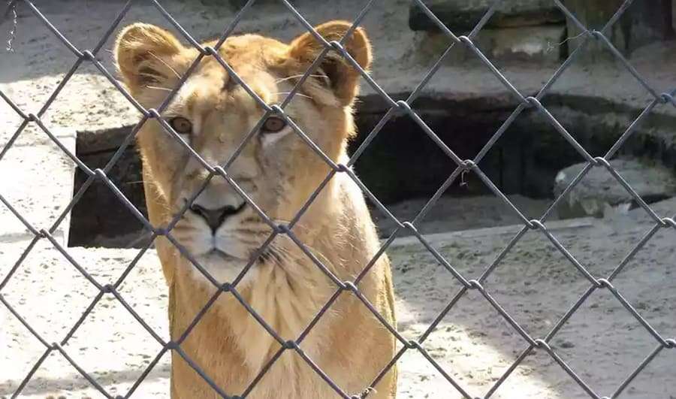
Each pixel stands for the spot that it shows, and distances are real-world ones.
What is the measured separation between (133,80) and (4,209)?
9.28ft

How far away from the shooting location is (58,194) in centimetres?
611

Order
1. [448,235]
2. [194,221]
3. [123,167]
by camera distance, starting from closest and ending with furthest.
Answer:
[194,221]
[448,235]
[123,167]

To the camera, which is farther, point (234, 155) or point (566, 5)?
point (566, 5)

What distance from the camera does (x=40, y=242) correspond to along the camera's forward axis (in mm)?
5551

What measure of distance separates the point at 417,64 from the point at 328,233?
18.8 ft

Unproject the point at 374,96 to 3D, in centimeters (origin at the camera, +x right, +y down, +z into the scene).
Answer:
(28, -78, 786)

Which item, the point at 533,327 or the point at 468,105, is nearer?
the point at 533,327

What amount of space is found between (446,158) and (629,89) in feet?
5.29

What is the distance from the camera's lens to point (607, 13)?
8117 mm

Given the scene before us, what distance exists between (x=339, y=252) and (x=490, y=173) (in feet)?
17.7

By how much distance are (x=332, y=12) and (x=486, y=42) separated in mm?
2672

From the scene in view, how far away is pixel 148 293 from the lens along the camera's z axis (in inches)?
206

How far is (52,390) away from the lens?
418cm

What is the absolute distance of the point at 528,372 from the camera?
434 cm

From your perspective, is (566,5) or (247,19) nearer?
(566,5)

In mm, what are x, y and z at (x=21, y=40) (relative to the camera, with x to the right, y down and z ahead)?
(-3010, -1507, 9844)

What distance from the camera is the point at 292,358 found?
324 cm

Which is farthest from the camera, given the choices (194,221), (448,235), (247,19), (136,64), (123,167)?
(247,19)

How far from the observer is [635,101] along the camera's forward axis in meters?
7.40

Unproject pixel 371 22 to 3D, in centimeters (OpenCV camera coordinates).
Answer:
(33, -174, 1022)

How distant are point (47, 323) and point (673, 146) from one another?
420cm

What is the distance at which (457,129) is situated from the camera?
813cm
